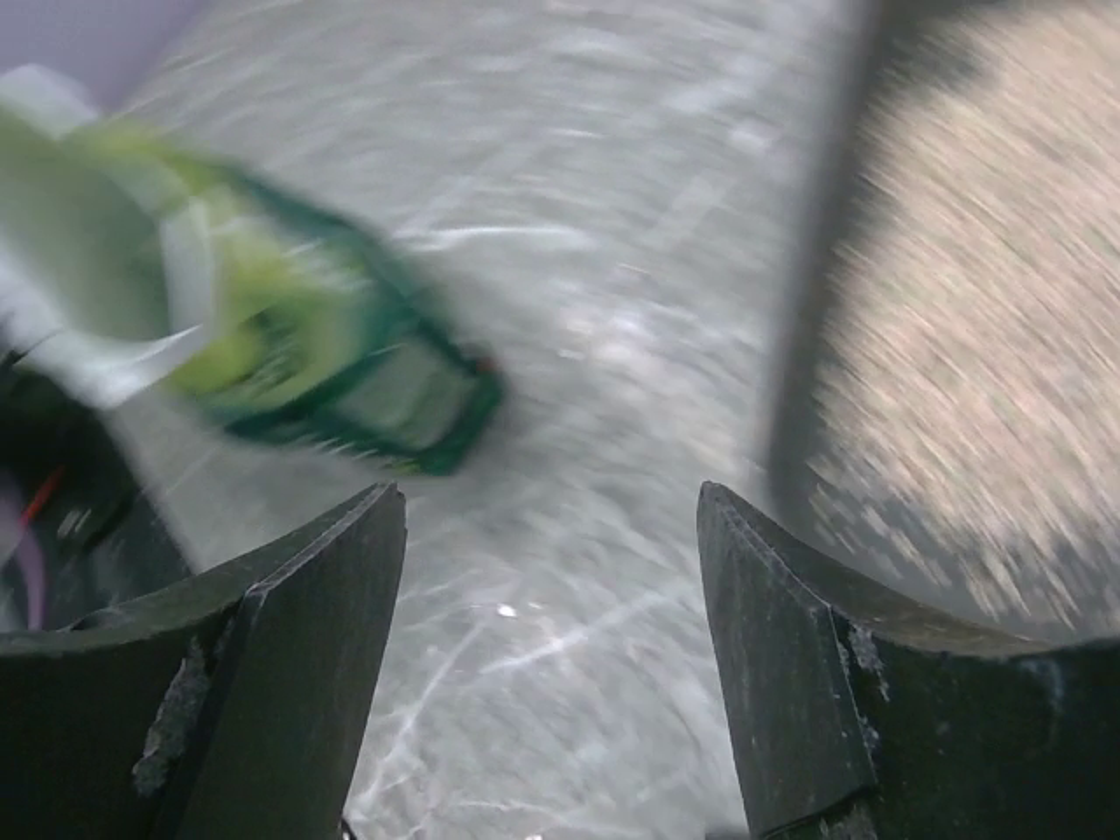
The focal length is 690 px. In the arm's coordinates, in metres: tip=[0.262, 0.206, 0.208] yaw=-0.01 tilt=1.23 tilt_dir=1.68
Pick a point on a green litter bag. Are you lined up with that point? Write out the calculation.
Green litter bag: pixel (336, 354)
Where the gripper would land if lowered straight down: (704, 587)
Error right in the picture ~ -0.115 m
Error up in the picture ~ 0.079 m
Picture right, in the arm's axes = (cos(yaw), sin(yaw)) = (cos(-0.01), sin(-0.01)) = (1.000, -0.010)
Picture up, in the arm's axes = (-sin(yaw), cos(yaw)) = (0.010, 1.000)
Move = error right * picture right + error up * picture up = -0.115 * (1.000, -0.010) + 0.079 * (0.010, 1.000) = (-0.114, 0.080) m
Target = tip + move = (0.262, 0.206) + (-0.114, 0.080) = (0.148, 0.286) m
Length of the move = sqrt((-0.114)**2 + 0.080**2) = 0.139 m
Lined up (within 0.02 m)? 0.139 >= 0.02, so no
